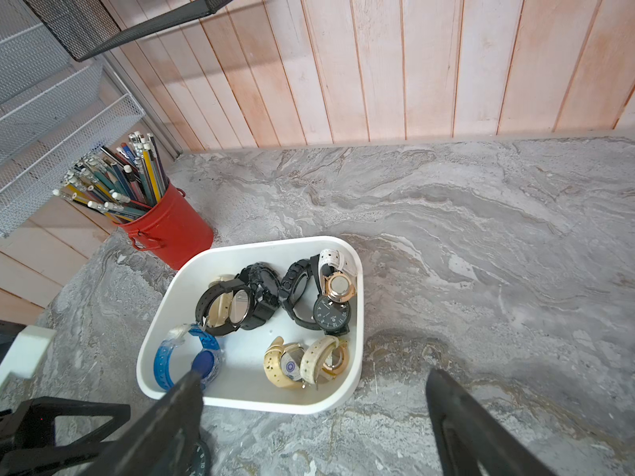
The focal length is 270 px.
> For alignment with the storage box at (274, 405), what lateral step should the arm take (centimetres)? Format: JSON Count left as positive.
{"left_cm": 3.6}
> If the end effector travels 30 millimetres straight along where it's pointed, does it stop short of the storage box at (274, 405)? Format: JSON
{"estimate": true}
